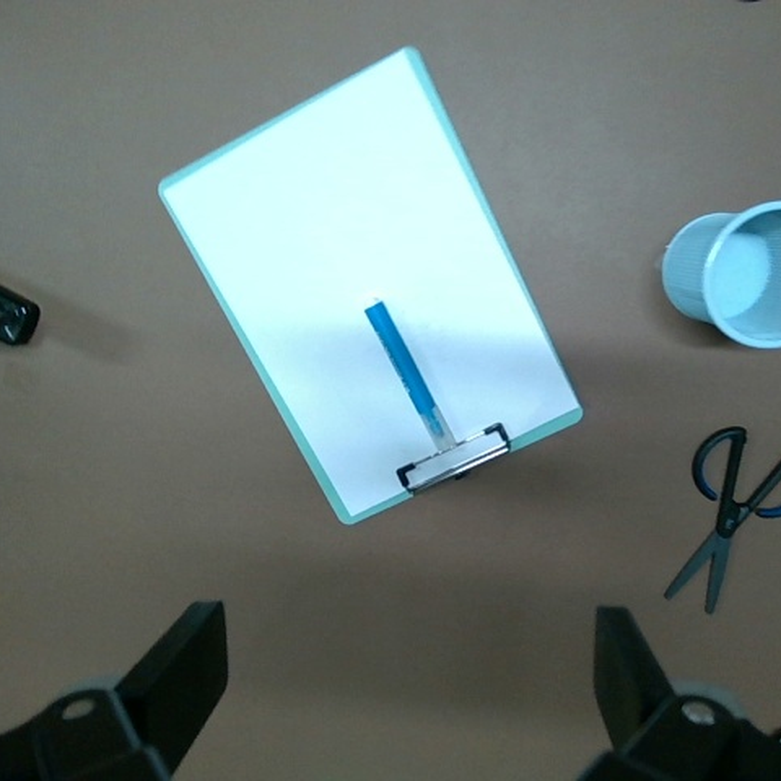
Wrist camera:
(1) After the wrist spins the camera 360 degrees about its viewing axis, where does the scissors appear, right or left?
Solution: right
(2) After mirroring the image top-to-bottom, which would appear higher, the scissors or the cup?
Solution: the scissors
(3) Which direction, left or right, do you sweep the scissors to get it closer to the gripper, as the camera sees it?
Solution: left
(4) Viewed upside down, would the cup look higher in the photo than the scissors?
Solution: no
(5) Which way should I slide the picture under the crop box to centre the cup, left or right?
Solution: left
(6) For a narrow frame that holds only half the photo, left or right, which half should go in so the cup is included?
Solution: right
